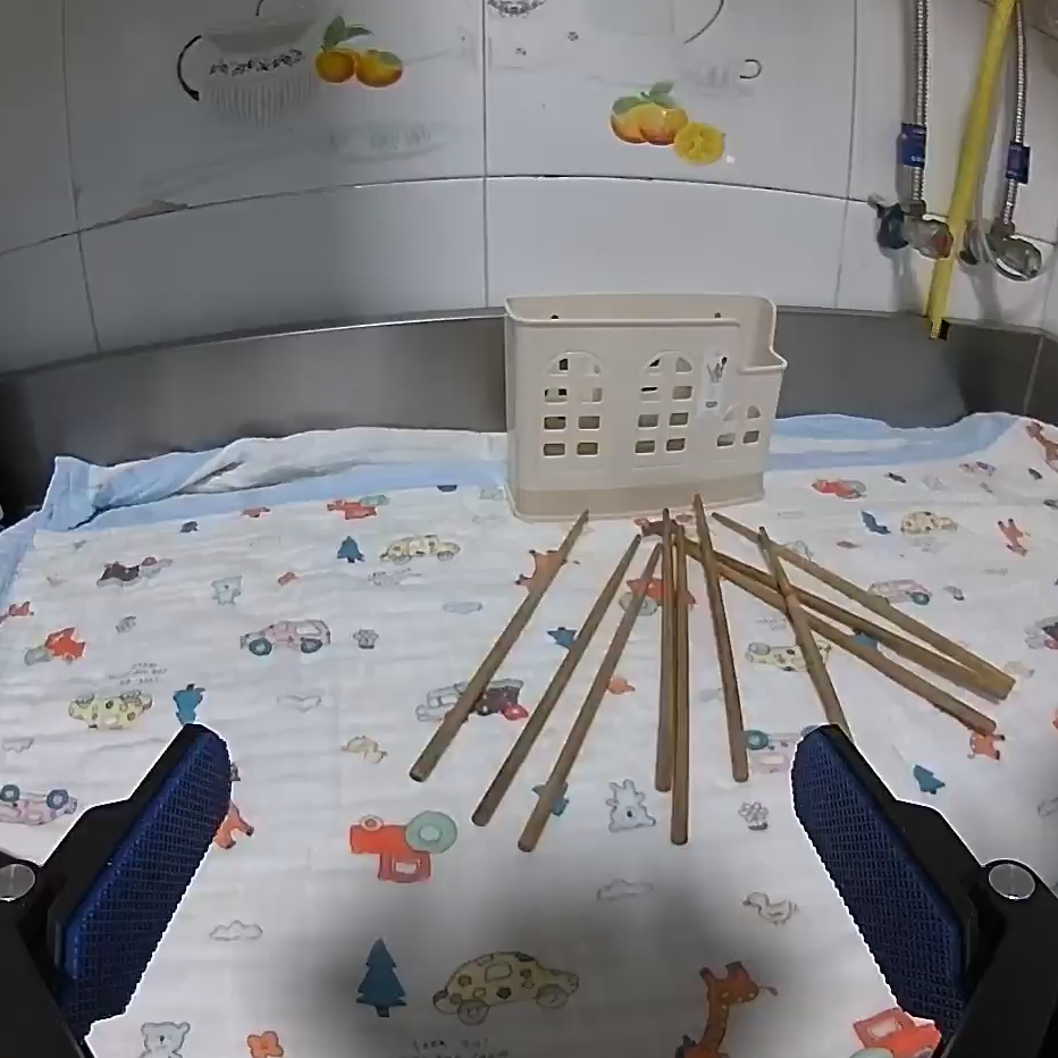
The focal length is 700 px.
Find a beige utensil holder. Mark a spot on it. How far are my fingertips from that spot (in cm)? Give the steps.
Where the fingertips would meet: at (510, 717), depth ≈ 13.1 cm
Beige utensil holder: at (639, 402), depth ≈ 44.3 cm
Forward = object depth - fingertip depth = 44.3 - 13.1 = 31.2 cm
Right of the fingertips ≈ 8.3 cm
Down from the fingertips ≈ -12.0 cm
Total distance = √(forward² + right² + down²) = √(31.2² + 8.3² + (-12.0)²) = 34.4 cm
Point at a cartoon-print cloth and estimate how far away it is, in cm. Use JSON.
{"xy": [368, 971], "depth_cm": 21.8}
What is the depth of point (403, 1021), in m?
0.202
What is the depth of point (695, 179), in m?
0.512
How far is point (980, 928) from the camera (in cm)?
5.7
